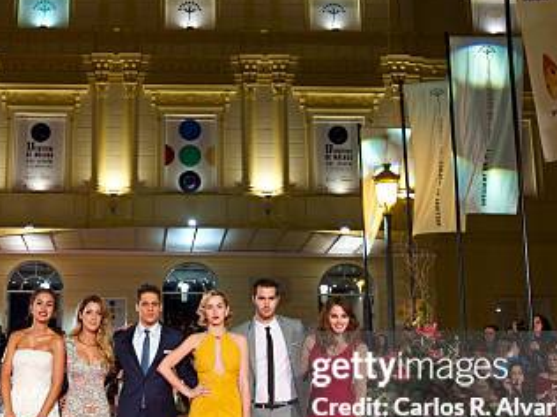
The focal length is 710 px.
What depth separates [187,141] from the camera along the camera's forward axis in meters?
20.3

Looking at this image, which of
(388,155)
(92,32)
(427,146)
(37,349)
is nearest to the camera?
(37,349)

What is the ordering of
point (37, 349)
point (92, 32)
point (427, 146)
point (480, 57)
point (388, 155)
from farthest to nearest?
point (92, 32) > point (388, 155) > point (427, 146) > point (480, 57) > point (37, 349)

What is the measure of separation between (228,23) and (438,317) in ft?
33.9

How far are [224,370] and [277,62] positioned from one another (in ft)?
55.2

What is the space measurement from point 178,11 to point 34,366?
18.0 m

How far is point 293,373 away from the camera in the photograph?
16.7 feet

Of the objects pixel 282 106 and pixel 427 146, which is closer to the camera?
pixel 427 146

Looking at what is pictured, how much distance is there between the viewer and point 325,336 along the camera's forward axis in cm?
514

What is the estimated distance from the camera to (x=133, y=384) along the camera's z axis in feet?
16.5

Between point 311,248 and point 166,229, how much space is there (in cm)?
421

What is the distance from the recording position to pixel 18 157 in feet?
63.8

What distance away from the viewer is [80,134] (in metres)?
19.8

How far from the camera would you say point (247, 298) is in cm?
1973

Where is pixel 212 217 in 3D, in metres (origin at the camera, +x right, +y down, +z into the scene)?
(-1.82, 0.24, 19.56)

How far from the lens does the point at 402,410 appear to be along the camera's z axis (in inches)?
227

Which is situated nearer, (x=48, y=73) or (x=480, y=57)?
(x=480, y=57)

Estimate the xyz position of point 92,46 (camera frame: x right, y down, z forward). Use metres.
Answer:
(-5.30, -4.61, 20.25)

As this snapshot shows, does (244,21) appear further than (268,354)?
Yes

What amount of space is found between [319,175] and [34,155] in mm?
8053

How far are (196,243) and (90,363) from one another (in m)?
13.8

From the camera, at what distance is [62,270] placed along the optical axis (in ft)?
62.8

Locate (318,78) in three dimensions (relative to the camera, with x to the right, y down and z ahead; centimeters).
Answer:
(109, -371, 2111)
